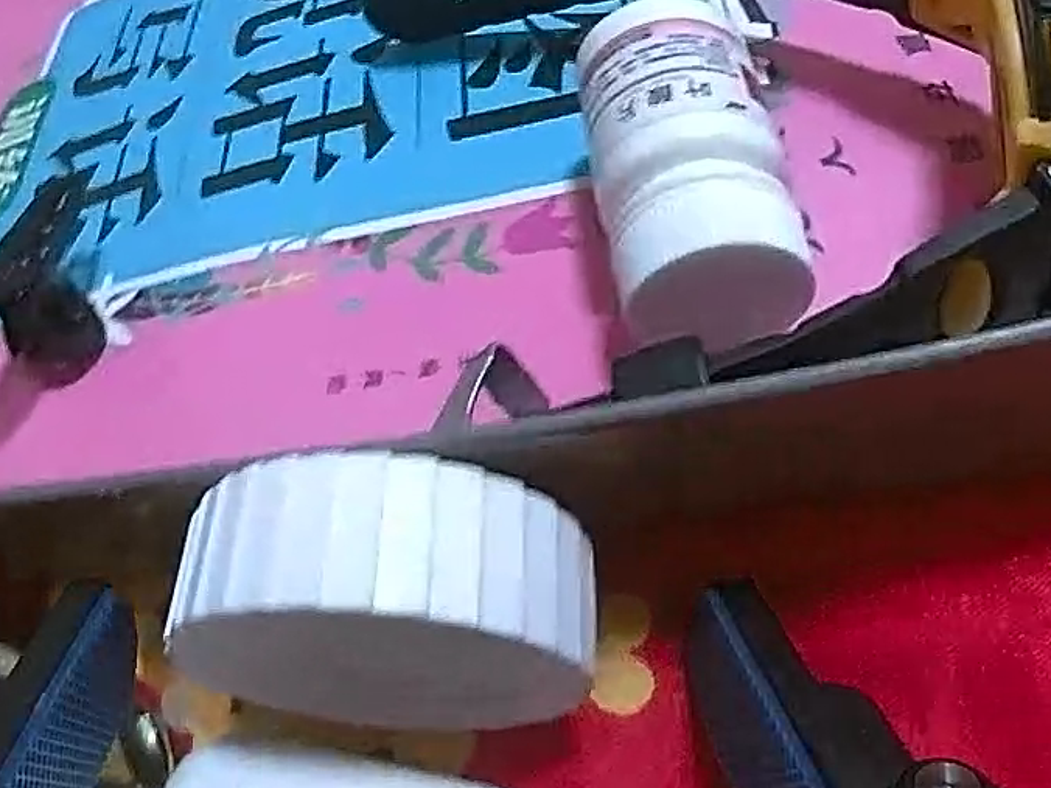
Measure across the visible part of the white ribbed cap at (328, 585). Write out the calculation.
Actual size: about 4.5 cm
Opposite edges: (177, 574), (594, 606)
Size in the image = sqrt((594 - 177)^2 + (606 - 574)^2) = 418 px
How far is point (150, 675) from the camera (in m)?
0.144
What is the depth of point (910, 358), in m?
0.085
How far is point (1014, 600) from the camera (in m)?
0.101
